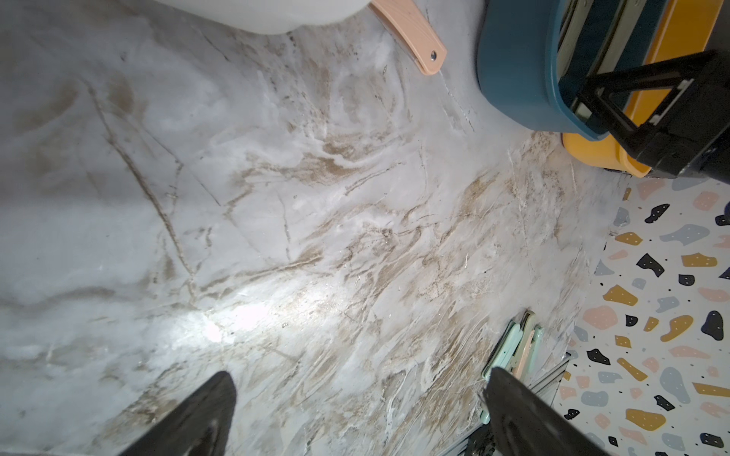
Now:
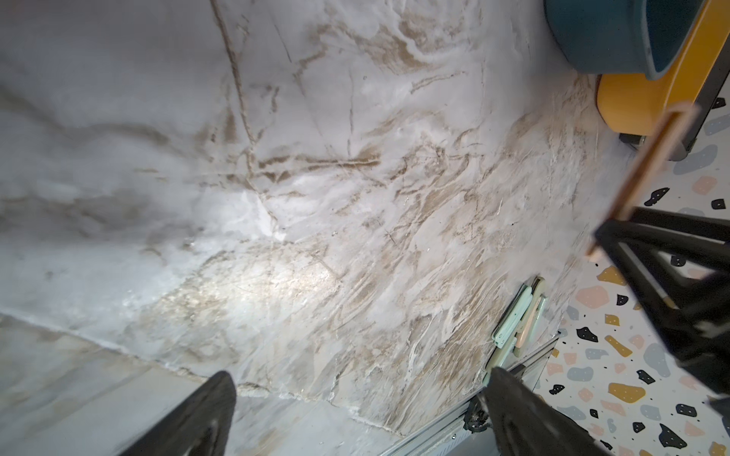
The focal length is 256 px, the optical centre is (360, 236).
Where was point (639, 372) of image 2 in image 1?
[656, 397]
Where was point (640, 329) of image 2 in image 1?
[654, 352]
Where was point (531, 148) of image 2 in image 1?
[493, 202]
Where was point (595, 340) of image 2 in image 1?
[608, 362]
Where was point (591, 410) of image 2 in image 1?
[610, 438]
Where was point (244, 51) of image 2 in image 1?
[175, 209]
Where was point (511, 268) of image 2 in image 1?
[493, 310]
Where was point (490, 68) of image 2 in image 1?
[429, 151]
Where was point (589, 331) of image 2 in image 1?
[600, 354]
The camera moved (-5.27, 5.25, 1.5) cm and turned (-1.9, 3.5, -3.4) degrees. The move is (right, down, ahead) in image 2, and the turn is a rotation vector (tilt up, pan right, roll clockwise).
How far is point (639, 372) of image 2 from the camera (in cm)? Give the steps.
Match in image 1: (656, 397)
Lens distortion: small, but non-square pixels can throw off triangulation
Estimated depth ≈ 57.2 cm
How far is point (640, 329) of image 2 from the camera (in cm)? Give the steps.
Match in image 1: (654, 352)
Lens distortion: small
With the camera's turn undone = (654, 352) rotated by (1.9, -3.5, 3.4) degrees = (610, 350)
Parallax in x = 610 - 640 = -30 px
Pixels from centre = 610 - 360 = 250 px
Depth = (focal length · move right - pixels from centre · move ahead) / parallax = (256 · (-5.27) - 250 · 1.5) / (-30) = (-1349.12 - 375) / (-30) = -1724.12 / (-30) = 57.5 cm
